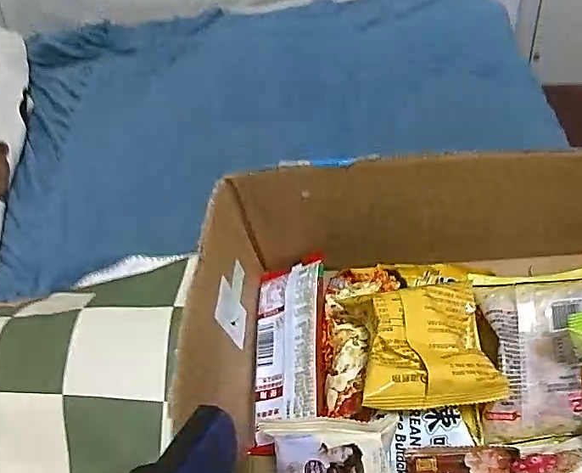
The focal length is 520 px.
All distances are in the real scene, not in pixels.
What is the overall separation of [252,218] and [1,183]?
3.092ft

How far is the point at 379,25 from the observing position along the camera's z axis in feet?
4.07

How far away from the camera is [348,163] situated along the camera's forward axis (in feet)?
0.99

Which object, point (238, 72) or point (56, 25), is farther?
point (56, 25)

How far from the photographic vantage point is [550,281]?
1.006ft

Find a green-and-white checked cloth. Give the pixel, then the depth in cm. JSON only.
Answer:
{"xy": [24, 366], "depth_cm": 35.2}

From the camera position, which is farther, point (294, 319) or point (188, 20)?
point (188, 20)

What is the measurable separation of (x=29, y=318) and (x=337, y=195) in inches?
10.62

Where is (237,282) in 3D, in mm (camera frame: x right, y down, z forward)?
(-35, 29, 336)

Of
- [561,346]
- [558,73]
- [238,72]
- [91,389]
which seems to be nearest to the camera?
[561,346]

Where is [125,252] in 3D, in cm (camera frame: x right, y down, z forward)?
(-30.6, 2.6, 92.0)

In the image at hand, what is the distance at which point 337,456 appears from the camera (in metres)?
0.25

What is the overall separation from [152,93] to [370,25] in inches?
22.38

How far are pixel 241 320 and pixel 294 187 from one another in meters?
0.09

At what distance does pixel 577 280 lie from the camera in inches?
11.65

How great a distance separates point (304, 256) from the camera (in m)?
0.37

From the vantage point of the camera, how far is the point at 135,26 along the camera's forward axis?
1.42 meters

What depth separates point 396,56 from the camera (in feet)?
3.76
